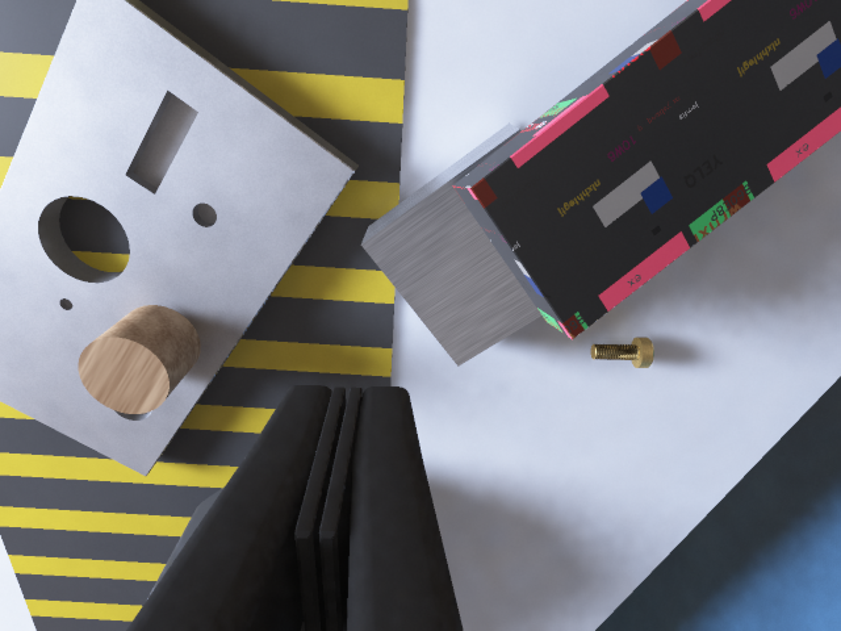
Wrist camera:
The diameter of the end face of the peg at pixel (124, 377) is 3.8 cm.
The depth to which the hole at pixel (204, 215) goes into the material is 0.6 cm.
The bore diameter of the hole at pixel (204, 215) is 1.0 cm.
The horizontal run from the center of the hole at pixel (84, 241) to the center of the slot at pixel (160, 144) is 5.9 cm.
